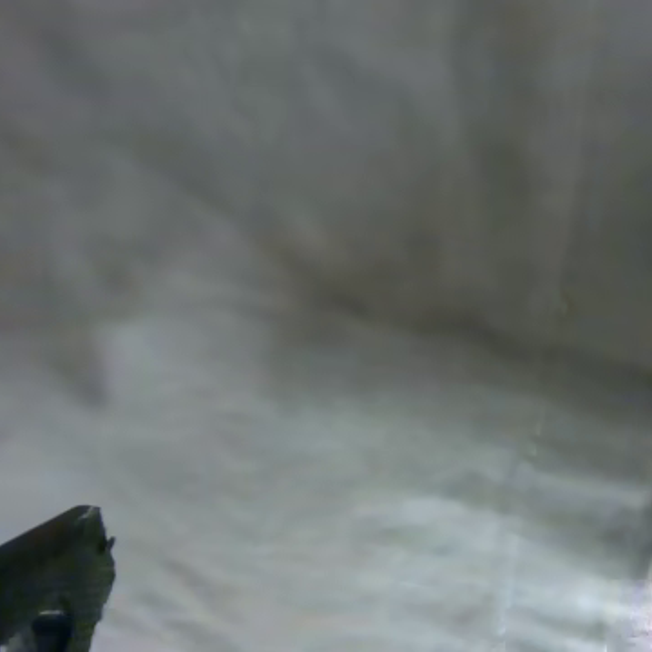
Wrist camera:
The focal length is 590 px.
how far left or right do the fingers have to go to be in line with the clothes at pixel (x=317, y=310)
left by 0.012 meters
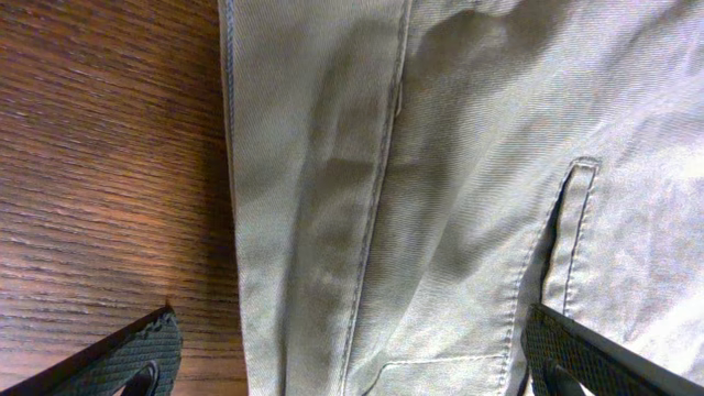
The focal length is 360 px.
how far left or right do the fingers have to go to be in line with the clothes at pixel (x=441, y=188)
right by 0.028 meters
